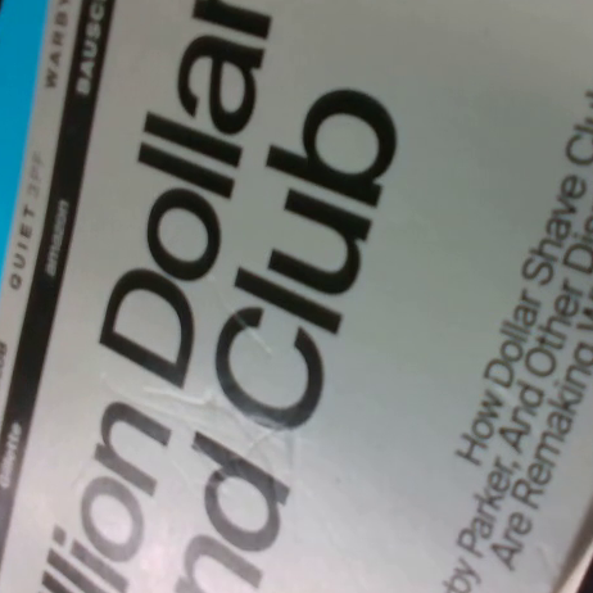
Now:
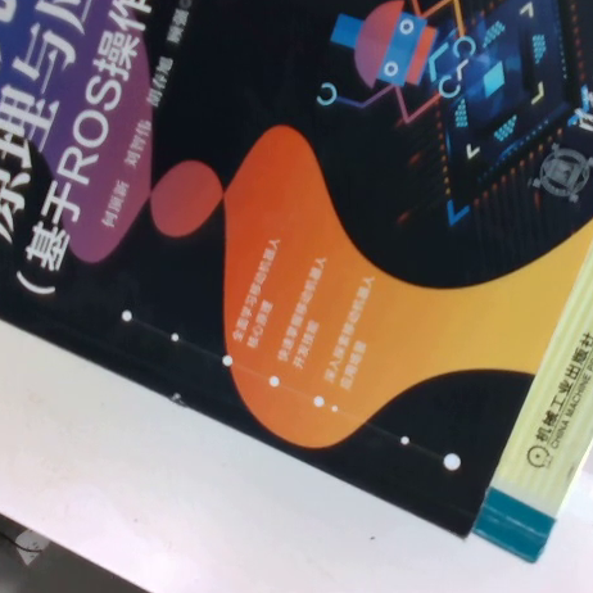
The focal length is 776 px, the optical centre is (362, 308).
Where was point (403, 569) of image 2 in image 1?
out of view
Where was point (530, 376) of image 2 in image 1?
out of view
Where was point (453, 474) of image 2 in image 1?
out of view
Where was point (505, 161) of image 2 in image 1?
out of view
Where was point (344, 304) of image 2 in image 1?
out of view
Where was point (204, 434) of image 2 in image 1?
out of view
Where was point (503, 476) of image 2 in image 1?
out of view
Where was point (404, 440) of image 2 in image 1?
out of view
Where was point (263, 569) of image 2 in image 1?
out of view
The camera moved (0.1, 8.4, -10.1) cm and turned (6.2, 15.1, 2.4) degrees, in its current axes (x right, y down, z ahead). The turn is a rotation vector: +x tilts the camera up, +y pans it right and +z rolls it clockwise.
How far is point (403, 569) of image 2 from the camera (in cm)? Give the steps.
In image 1: out of view, so can't triangulate
Depth: about 33.4 cm
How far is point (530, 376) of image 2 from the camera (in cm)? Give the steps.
In image 1: out of view, so can't triangulate
Depth: about 22.0 cm
